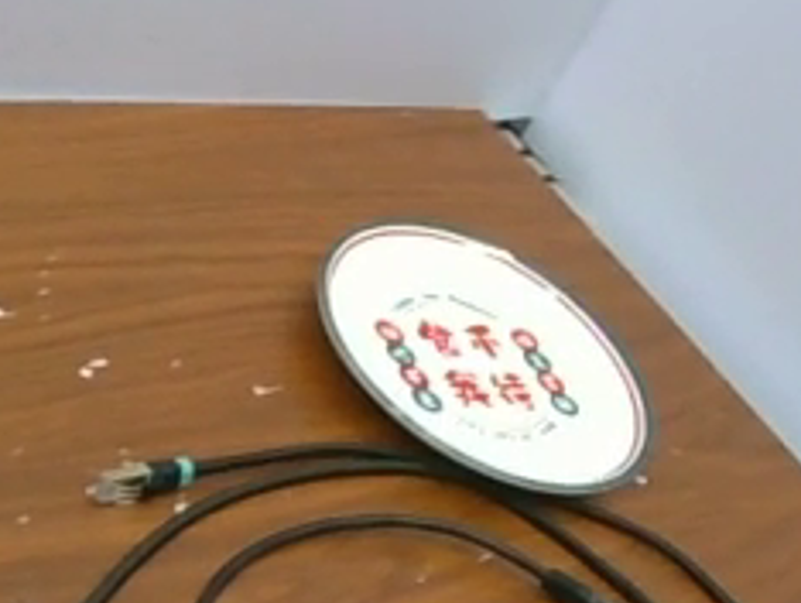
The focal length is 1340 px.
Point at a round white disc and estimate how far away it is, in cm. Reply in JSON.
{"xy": [480, 361], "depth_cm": 72.8}
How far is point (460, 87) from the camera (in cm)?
92.6
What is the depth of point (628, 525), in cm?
68.7
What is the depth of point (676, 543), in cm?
70.4
